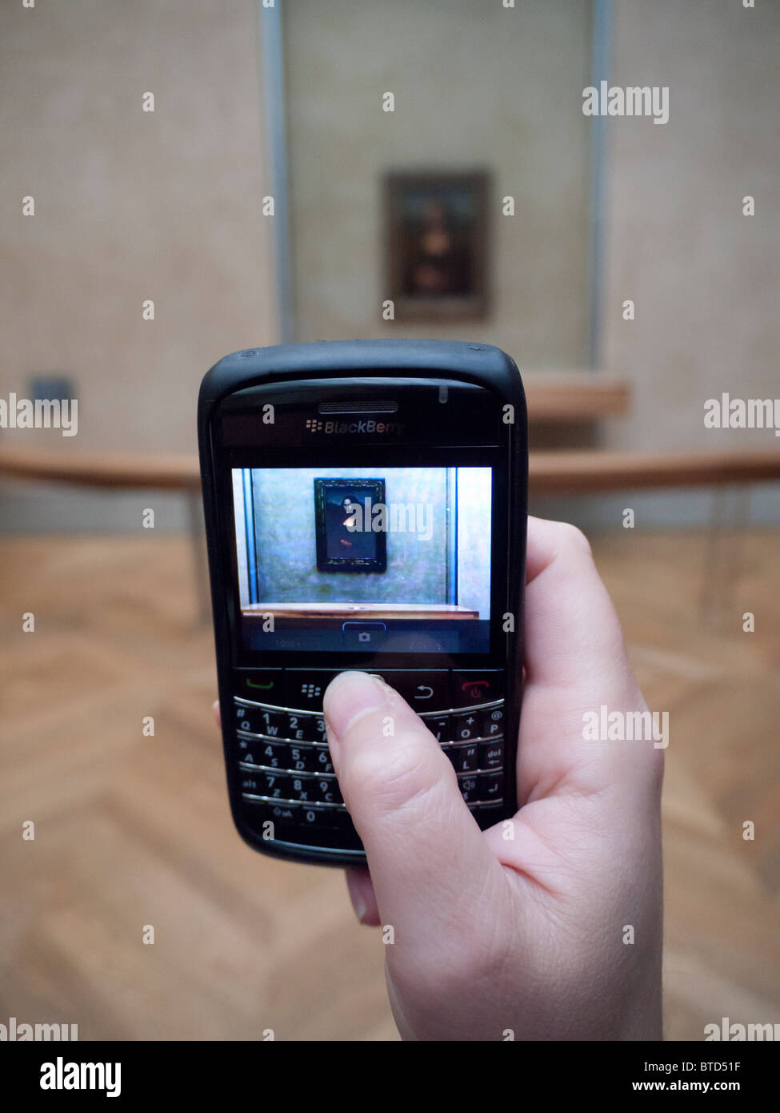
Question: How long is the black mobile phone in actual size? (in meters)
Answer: 0.109

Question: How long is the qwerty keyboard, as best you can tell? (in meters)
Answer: 0.059

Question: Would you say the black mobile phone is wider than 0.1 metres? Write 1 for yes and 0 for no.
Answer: 0

